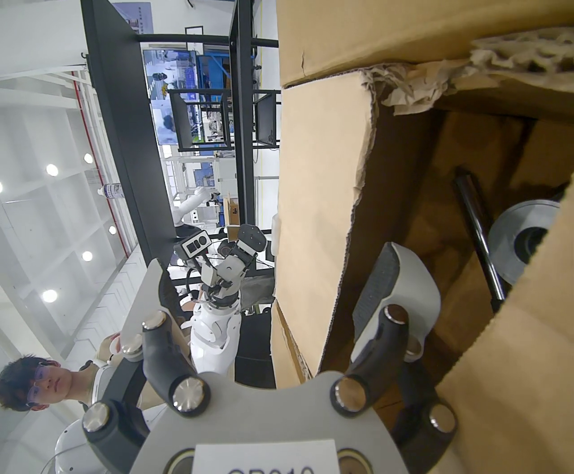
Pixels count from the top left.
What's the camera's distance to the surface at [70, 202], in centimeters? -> Approximately 394.5 cm
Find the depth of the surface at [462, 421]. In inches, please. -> Approximately 2.6 in
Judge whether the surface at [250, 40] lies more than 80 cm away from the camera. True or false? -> False
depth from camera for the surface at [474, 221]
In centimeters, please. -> Approximately 16.7 cm
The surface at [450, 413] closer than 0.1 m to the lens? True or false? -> True
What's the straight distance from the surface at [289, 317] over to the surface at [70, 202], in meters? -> Approximately 5.454 m
